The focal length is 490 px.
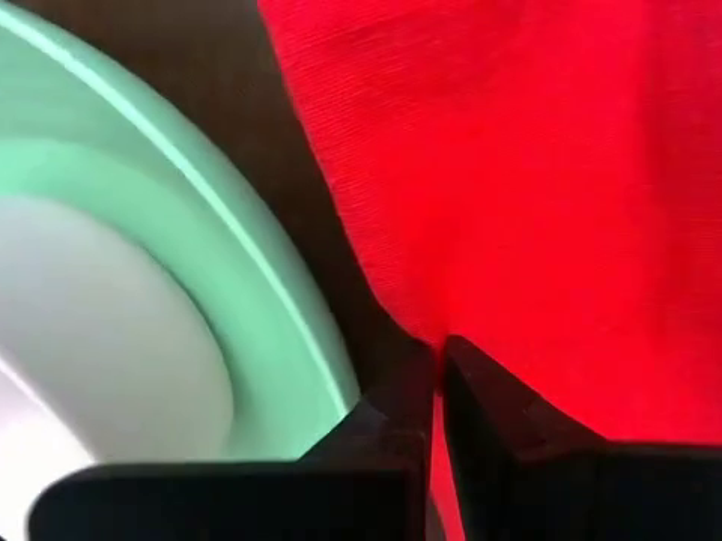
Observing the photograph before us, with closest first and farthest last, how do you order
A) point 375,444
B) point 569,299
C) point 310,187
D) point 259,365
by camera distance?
1. point 375,444
2. point 569,299
3. point 310,187
4. point 259,365

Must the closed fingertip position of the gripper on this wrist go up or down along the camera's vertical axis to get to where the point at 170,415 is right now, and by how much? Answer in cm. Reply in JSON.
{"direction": "down", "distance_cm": 2.4}

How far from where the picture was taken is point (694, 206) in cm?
10.2

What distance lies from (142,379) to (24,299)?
0.116 ft

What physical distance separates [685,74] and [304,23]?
81mm

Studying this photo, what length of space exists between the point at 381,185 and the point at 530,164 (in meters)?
0.035

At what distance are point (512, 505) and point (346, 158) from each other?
86 millimetres

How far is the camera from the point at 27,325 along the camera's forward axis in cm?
12.1

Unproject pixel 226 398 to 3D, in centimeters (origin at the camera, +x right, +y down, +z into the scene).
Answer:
(-4.9, 4.7, 18.1)

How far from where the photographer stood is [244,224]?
0.108 m

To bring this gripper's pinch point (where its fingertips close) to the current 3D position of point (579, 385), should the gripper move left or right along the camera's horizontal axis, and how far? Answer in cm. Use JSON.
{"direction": "right", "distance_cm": 4.1}

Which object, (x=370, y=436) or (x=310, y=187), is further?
(x=310, y=187)

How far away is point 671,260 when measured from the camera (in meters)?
0.108

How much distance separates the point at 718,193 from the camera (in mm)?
99

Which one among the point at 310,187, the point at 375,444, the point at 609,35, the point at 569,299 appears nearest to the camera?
the point at 375,444

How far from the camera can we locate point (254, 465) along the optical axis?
0.036 metres

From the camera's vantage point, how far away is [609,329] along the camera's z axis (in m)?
0.119

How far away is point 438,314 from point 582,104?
0.060m

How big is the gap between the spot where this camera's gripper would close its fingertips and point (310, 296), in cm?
3.3

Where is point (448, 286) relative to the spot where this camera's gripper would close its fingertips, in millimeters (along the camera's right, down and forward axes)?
(6, -15, 16)

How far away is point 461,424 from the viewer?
0.081 m

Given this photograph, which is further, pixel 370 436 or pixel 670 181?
pixel 670 181

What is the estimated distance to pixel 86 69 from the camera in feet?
0.342

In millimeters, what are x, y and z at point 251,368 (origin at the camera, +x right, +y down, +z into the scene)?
(-41, 37, 187)

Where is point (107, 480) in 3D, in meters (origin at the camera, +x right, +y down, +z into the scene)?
(-0.018, 0.015, 0.036)

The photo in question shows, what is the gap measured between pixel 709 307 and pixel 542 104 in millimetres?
62

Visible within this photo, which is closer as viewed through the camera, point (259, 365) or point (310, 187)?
point (310, 187)
